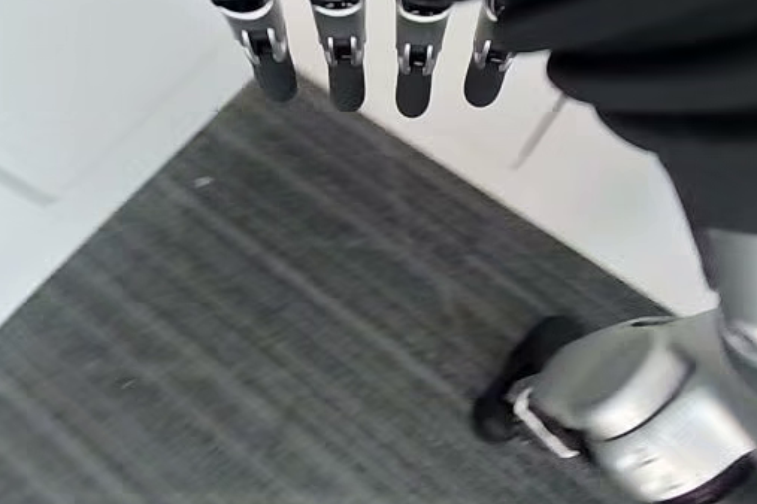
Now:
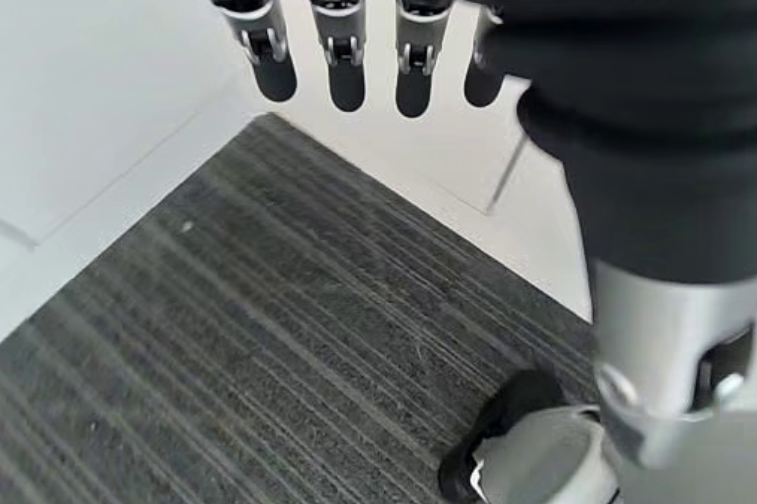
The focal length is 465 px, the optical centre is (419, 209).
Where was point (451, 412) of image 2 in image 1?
[481, 358]
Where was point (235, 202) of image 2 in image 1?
[250, 156]
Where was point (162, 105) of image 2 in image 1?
[172, 54]
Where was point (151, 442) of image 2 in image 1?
[189, 395]
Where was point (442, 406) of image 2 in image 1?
[472, 353]
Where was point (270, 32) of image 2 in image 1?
on the gripper
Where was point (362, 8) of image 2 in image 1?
on the gripper
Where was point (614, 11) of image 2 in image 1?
on the gripper
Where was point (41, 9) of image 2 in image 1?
out of view
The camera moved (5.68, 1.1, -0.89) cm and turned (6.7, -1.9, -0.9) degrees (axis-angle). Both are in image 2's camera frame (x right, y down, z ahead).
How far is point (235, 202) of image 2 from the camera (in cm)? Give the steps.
In image 1: (250, 156)
Lens distortion: small
With the camera's turn undone = (250, 156) rotated by (-6.7, 1.9, 0.9) degrees = (269, 208)
Parallax in x = 269 - 235 = 34 px
Pixels from centre = 269 - 419 = -150 px
Depth = (focal length × move right - pixels from centre × move ahead) / parallax = (465 × 5.68 - (-150) × (-0.89)) / 34 = (2641.2 - 133.5) / 34 = 2507.7 / 34 = 73.8 cm
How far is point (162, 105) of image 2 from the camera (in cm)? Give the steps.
In image 1: (172, 54)
Lens distortion: small
With the camera's turn undone = (172, 54) rotated by (-6.7, 1.9, 0.9) degrees = (201, 111)
Parallax in x = 201 - 162 = 39 px
Pixels from centre = 201 - 419 = -218 px
Depth = (focal length × move right - pixels from centre × move ahead) / parallax = (465 × 5.68 - (-218) × (-0.89)) / 39 = (2641.2 - 194.02) / 39 = 2447.18 / 39 = 62.7 cm
